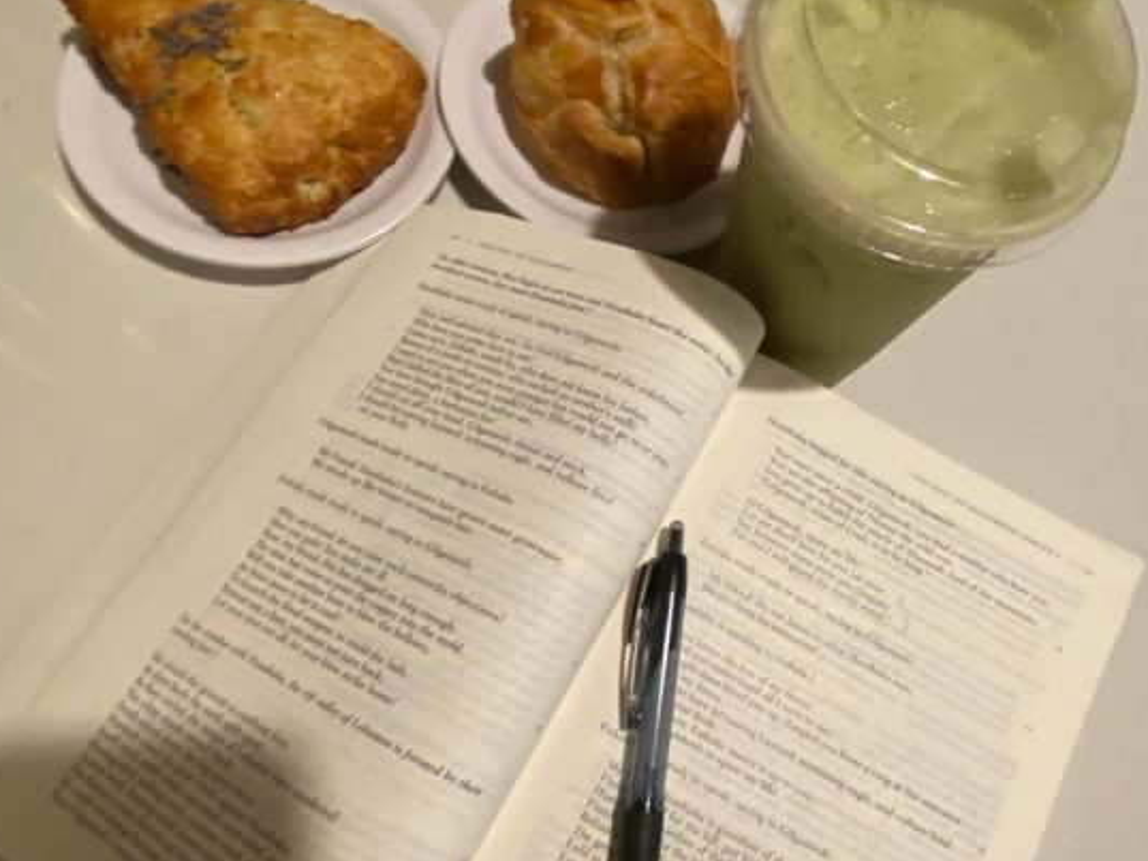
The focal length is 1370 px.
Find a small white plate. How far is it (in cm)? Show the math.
Location: (161, 201)
Endpoints: (80, 180), (439, 52)
Span in pixels = sqrt((439 - 80)^2 + (180 - 52)^2) = 381 px
Real span: about 11.6 cm
Depth = focal length * real span / span in pixels = 1370 * 11.6 / 381 = 41.7 cm
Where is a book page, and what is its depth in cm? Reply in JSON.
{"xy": [779, 859], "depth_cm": 35.8}
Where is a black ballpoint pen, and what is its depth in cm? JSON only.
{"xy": [638, 787], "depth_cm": 35.4}
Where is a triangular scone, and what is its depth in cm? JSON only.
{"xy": [253, 90], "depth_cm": 40.2}
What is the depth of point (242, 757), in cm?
33.6
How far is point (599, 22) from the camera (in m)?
0.414
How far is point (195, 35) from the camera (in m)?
0.407
